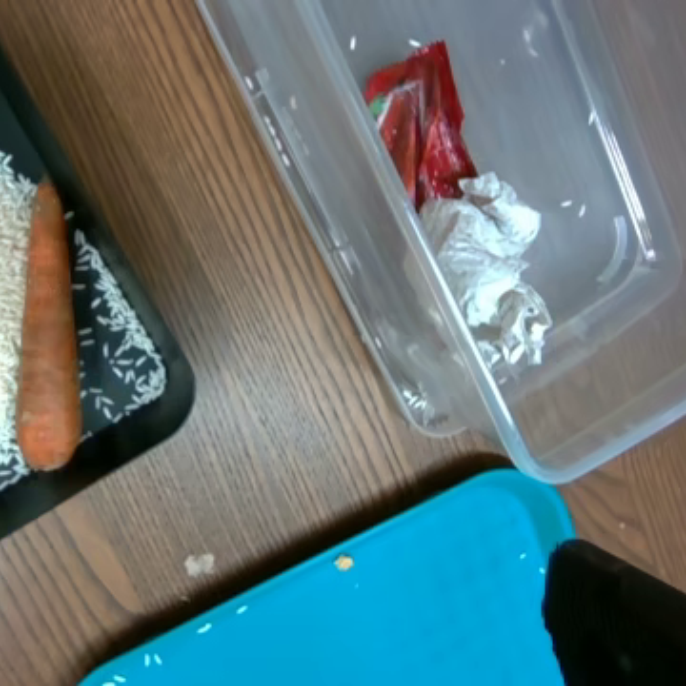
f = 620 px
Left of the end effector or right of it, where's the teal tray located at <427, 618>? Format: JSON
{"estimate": "right"}
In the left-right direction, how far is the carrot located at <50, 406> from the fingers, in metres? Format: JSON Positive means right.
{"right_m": -0.087}
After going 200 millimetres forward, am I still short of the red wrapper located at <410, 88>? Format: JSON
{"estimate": true}
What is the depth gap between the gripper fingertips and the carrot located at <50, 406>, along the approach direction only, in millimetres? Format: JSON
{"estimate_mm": 154}
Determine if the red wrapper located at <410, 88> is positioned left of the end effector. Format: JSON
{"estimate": false}
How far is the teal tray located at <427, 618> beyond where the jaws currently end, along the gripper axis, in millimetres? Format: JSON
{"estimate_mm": 179}
